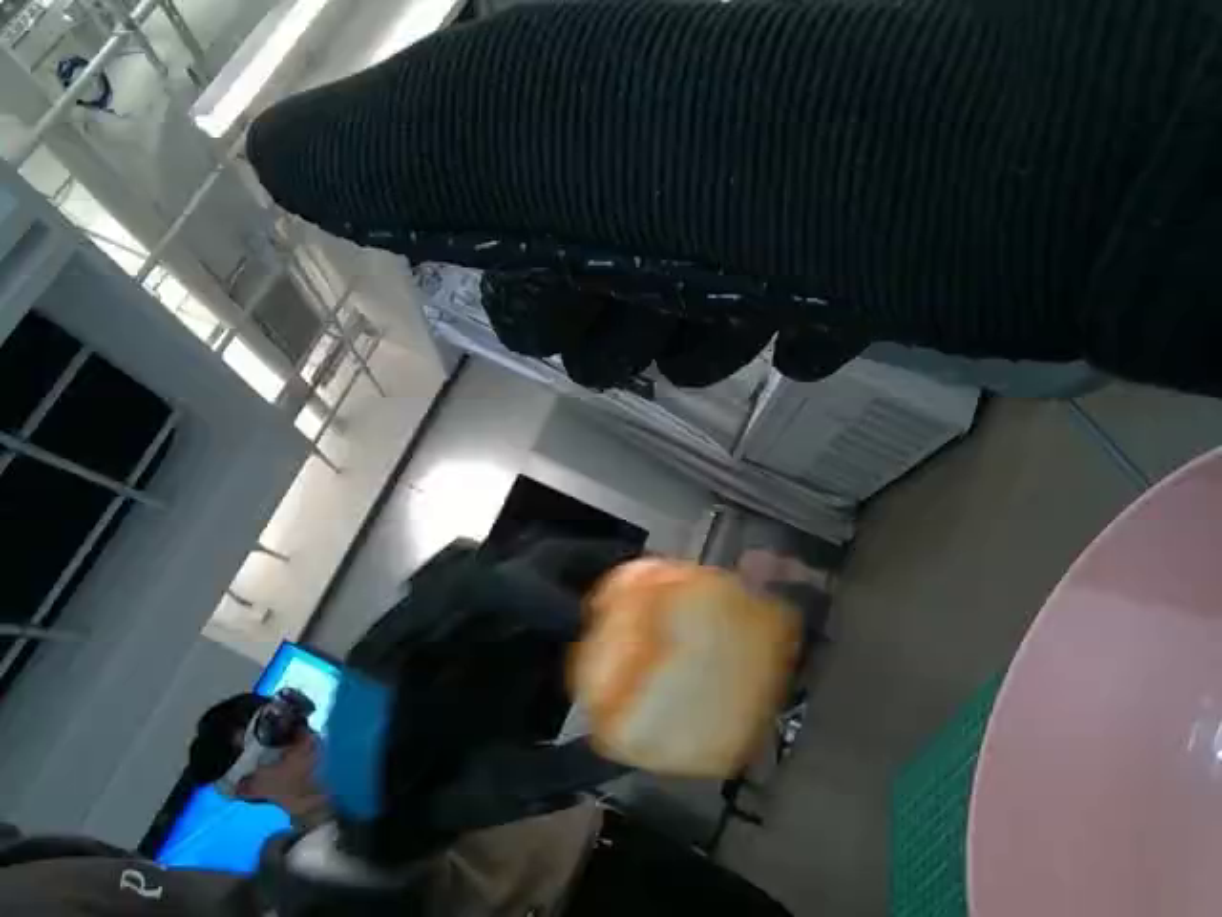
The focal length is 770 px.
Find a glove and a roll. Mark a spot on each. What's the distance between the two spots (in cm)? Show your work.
Glove: at (802, 174), depth ≈ 7.7 cm
Roll: at (684, 660), depth ≈ 17.3 cm
Difference across the image ≈ 7.4 cm
Depth difference = 17.3 - 7.7 = 9.6 cm
Straight-line distance = √(difference across the image² + depth difference²) = √(7.4² + 9.6²) = 12.1 cm
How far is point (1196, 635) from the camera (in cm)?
23.2
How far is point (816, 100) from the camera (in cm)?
7.6
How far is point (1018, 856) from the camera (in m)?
0.222
